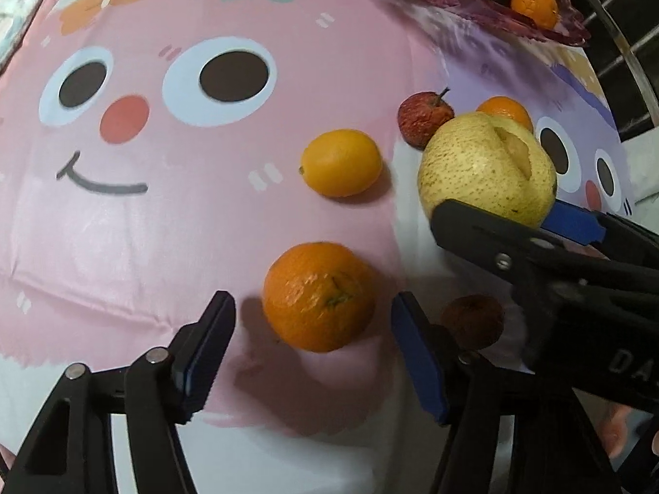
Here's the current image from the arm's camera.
Q1. From the camera's view, can you rule out the orange seen at x=318, y=289 being to the left of the red apple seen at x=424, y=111?
A1. no

Q2. After rotating the image 180 degrees, would the orange seen at x=318, y=289 be shown higher than the pear?
A2. yes

Q3. Would the claim 'the red apple sits to the left of the orange seen at x=318, y=289 from the camera's view' be accurate?
A3. no

Q4. For the pear to come early in a sideways sweep across the picture, which side should the sweep start on, right or left?
A4. right

